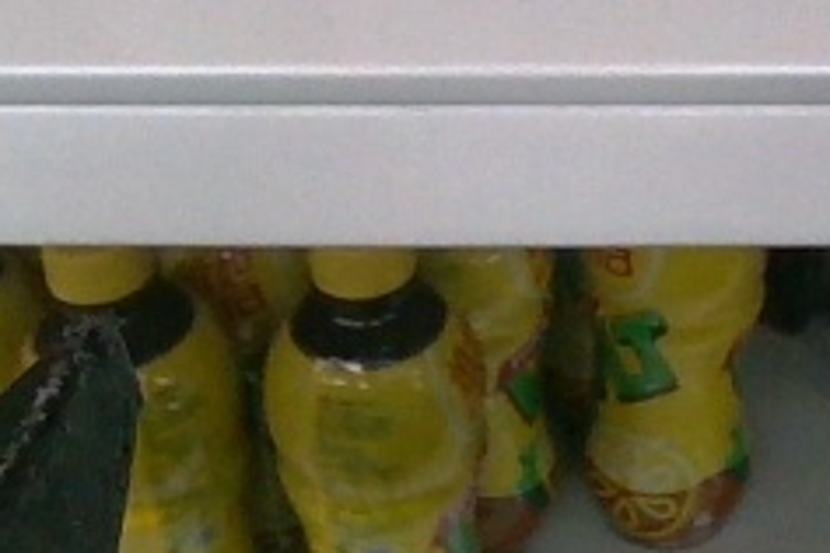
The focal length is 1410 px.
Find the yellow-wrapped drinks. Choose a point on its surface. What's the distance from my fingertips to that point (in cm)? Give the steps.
Where the fingertips would meet: pixel (698, 387), depth ≈ 10.0 cm
Yellow-wrapped drinks: pixel (372, 495), depth ≈ 40.6 cm
Ahead = object depth - fingertip depth = 40.6 - 10.0 = 30.6 cm
Right of the fingertips ≈ -6.7 cm
Down from the fingertips ≈ 10.1 cm
Straight-line distance = √(ahead² + right² + down²) = √(30.6² + (-6.7)² + 10.1²) = 32.9 cm
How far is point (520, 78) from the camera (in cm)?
27.5
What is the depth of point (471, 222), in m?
0.279
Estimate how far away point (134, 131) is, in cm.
27.3
